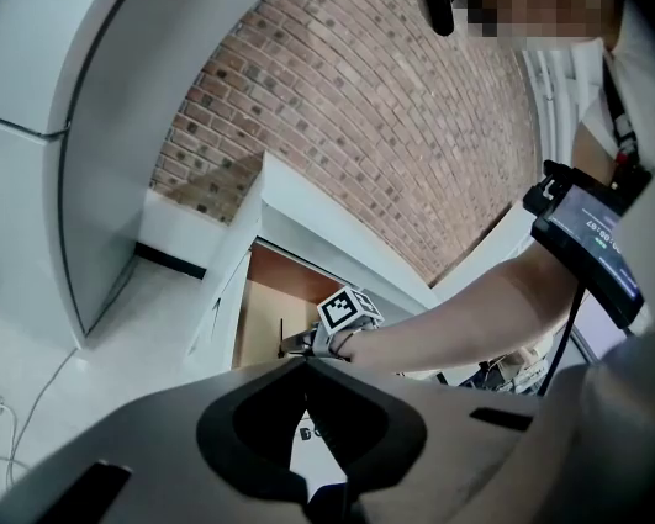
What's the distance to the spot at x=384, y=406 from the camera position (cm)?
5.3 cm
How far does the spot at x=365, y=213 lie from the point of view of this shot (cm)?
102.1 cm
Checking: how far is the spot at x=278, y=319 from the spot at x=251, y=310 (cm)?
7.5 cm
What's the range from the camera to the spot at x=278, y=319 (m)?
0.433 m
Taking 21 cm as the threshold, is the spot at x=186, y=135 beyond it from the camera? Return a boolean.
true
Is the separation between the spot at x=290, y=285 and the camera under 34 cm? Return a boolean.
false
